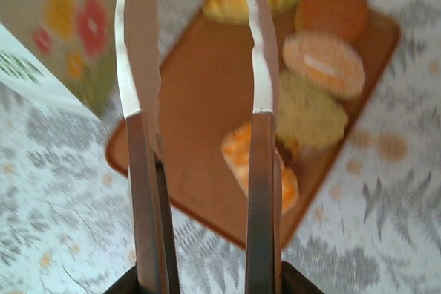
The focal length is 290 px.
For the next grasp on the board at <196, 96>, shift left or shift right?
Answer:
Left
tool tip to the fake bread at <310, 111>, distance please
Give it in meters.
Answer:
Around 0.317 m
Along the viewing direction, how far away is the board at <196, 96>? Give it in meters.
Answer:
Around 0.397 m
